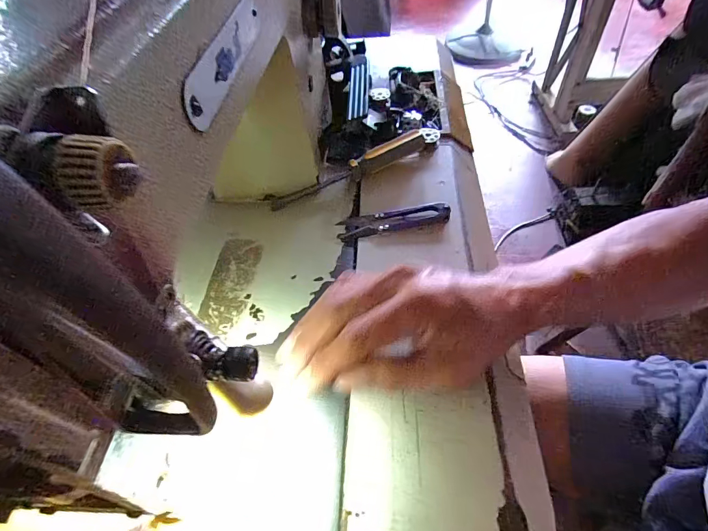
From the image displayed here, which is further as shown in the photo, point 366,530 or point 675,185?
point 675,185

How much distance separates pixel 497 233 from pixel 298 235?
1191mm

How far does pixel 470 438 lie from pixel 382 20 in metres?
1.681

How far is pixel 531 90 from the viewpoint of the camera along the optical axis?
2018 mm

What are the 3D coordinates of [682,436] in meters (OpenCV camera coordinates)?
(0.302, 0.158, 0.358)

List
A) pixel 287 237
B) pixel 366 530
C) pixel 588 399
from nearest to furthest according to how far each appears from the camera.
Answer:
1. pixel 366 530
2. pixel 287 237
3. pixel 588 399

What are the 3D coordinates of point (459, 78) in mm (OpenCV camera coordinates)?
(561, -993, 2061)

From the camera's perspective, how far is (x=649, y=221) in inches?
12.11

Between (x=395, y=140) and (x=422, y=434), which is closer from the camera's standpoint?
(x=422, y=434)

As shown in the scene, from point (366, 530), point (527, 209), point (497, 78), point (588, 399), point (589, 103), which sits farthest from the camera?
point (497, 78)

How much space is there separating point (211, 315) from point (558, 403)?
352 millimetres

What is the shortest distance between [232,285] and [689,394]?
0.439m

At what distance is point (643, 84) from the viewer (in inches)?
47.21

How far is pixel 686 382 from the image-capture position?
1.254 ft

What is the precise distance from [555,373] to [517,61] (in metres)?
2.216

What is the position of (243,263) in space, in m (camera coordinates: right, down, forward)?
(-0.096, -0.002, 0.335)

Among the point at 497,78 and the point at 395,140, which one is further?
the point at 497,78

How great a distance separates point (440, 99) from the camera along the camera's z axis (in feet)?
1.545

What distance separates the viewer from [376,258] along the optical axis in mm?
336

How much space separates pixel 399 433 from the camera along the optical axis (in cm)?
24.0

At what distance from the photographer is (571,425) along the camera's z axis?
1.301ft

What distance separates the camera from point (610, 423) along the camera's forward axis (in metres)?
0.380

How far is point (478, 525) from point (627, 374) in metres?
0.292
